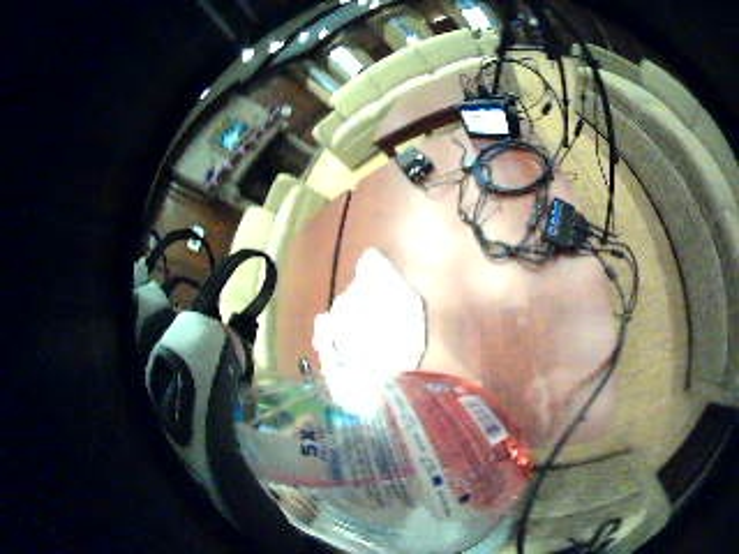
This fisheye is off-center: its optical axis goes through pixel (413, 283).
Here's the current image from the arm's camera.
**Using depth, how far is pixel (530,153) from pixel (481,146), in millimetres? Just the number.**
125

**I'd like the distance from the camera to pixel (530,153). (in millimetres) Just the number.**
278

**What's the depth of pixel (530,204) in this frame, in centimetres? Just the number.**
26.2

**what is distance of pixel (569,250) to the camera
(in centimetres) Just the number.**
21.0

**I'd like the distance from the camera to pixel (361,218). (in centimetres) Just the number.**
52.5

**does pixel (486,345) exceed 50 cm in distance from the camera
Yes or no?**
No.

